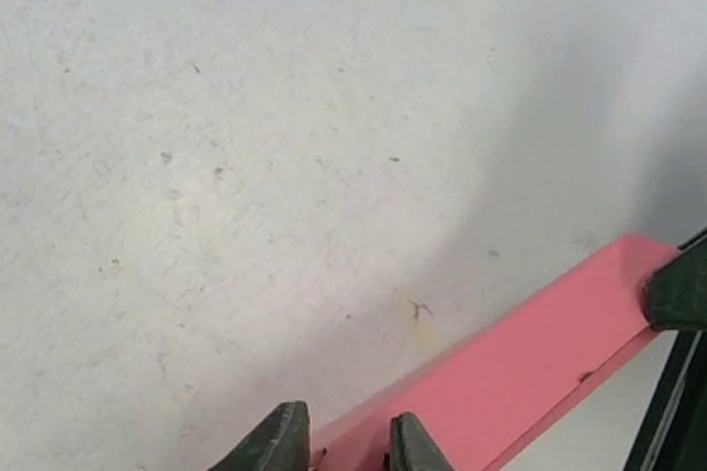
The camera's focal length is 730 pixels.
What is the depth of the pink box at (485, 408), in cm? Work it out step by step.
Physical span ~ 2.8 cm
Edges: (443, 357), (521, 451)
Apparent span = sqrt((521 - 443)**2 + (451 - 357)**2) = 122 px
Depth = focal length * physical span / apparent span = 730 * 2.8 / 122 = 16.8 cm
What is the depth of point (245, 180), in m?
0.248
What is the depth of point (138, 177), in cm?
23.0
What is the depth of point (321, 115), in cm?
27.0
